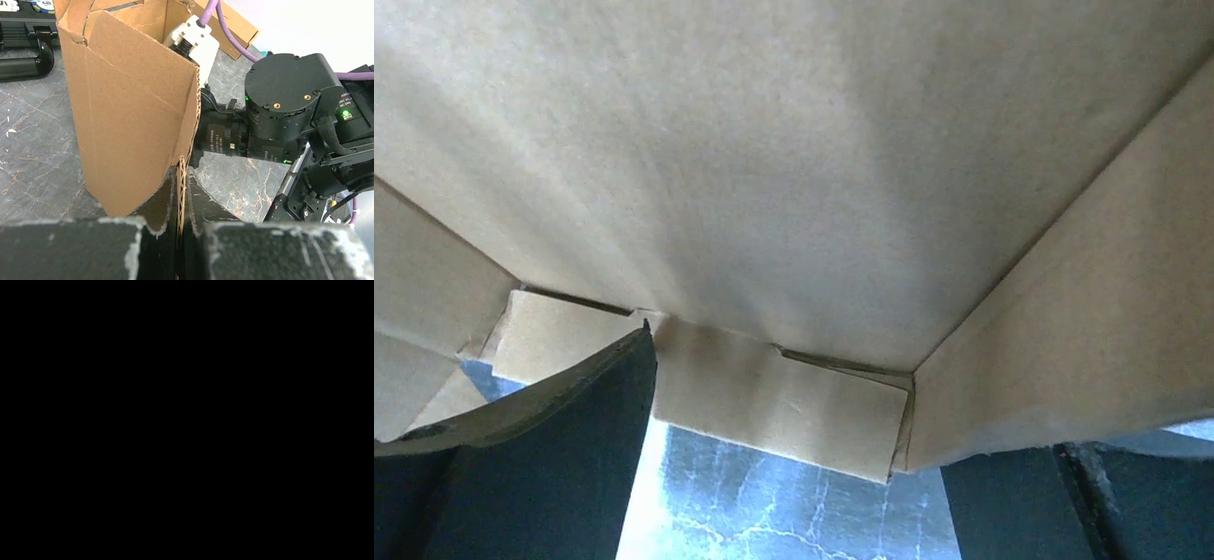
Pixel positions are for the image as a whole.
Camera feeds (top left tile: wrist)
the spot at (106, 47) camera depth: 15.6 centimeters.
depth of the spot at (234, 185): 40.8 centimeters.
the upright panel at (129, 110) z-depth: 17.2 centimeters.
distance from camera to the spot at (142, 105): 16.2 centimeters.
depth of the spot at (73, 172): 30.8 centimeters.
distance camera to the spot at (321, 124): 22.3 centimeters.
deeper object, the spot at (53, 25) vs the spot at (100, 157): The spot at (53, 25).
